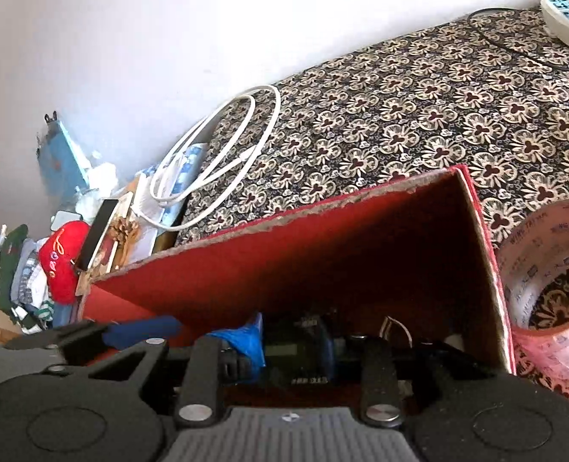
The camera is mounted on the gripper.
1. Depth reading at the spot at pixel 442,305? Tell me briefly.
The spot at pixel 442,305 sits about 18.7 cm away.
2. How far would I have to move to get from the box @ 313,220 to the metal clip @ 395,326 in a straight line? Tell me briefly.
Straight line: 11.3 cm.
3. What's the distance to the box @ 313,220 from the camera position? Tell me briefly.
It's roughly 13.9 cm from the lens.
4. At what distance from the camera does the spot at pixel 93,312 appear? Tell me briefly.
Depth: 23.3 cm.
